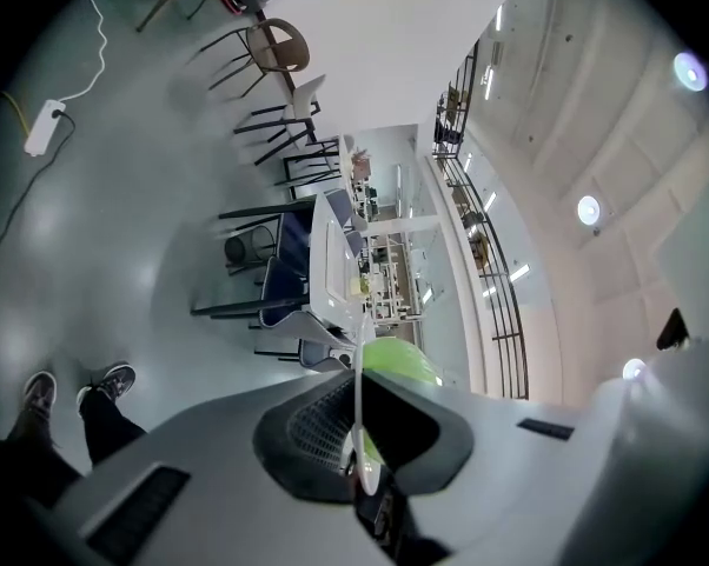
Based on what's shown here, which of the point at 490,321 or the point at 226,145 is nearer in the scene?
the point at 226,145

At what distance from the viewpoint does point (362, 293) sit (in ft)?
4.28

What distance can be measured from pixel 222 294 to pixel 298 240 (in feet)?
2.04

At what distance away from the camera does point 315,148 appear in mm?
2433

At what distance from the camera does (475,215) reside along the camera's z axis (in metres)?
3.82

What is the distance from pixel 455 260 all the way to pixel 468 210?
188.6 centimetres

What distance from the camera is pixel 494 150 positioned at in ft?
13.11

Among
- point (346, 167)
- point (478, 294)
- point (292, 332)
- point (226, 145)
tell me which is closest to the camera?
point (292, 332)

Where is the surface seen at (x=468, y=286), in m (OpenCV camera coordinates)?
(2.216, 0.067, 3.117)

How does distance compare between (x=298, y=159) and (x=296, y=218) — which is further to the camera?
(x=298, y=159)

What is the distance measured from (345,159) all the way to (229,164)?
1075 mm

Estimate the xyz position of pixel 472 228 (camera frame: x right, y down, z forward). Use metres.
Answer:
(2.967, -1.372, 3.878)

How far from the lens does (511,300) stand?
3034 millimetres

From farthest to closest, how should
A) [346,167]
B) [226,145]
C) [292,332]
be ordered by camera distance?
[346,167], [226,145], [292,332]

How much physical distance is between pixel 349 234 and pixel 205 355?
1.31 m

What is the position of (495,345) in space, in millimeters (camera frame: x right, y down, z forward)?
(2774, 1235, 2852)

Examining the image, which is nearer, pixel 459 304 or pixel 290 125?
pixel 290 125

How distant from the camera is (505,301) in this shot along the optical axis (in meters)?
2.95

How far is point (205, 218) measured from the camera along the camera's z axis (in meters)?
0.88

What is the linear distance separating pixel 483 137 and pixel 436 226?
4500 mm

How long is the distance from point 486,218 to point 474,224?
362 millimetres

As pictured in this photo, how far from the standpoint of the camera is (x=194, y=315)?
0.77 meters

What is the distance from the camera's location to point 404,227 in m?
3.78
